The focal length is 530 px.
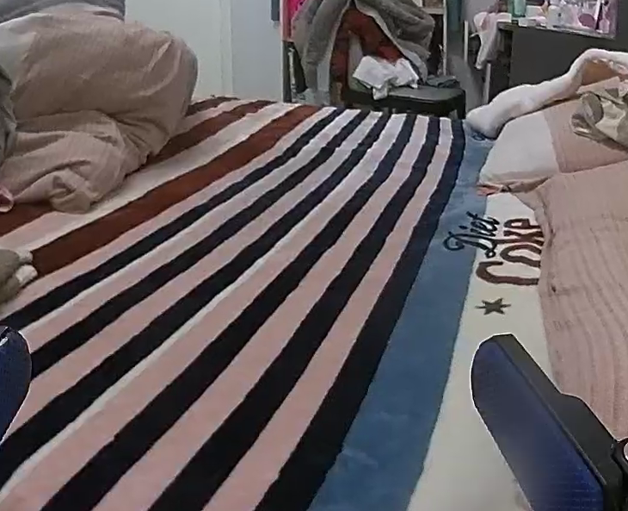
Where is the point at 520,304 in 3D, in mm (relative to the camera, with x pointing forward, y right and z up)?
(581, 239, -61)

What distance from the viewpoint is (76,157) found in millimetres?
786

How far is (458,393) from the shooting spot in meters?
0.453

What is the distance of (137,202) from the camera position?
81.8 centimetres

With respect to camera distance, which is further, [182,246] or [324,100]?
[324,100]

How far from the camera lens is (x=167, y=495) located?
33.4 centimetres

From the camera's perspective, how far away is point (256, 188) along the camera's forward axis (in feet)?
3.006

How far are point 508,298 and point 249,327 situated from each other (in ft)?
0.981

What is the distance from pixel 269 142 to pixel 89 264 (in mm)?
621

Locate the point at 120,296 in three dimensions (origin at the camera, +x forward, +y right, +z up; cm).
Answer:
(57.3, -21.7, -5.0)

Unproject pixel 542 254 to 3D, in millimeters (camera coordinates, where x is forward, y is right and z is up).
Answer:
(677, 312, -7)

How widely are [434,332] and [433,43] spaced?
203.9cm

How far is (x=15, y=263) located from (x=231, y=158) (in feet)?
1.883

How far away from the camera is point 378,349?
1.685ft

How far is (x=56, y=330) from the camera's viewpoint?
1.627 feet

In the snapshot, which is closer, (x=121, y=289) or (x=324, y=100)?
(x=121, y=289)

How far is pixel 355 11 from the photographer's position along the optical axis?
1974mm

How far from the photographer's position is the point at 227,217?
0.797 meters

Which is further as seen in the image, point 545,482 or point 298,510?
point 298,510

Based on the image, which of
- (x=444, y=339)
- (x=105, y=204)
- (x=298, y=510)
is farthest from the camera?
(x=105, y=204)

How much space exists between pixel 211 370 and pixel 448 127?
1.070m

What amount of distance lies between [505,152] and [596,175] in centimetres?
26.0

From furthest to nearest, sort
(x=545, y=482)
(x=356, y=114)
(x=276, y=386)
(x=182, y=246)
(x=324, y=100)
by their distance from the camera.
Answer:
1. (x=324, y=100)
2. (x=356, y=114)
3. (x=182, y=246)
4. (x=276, y=386)
5. (x=545, y=482)
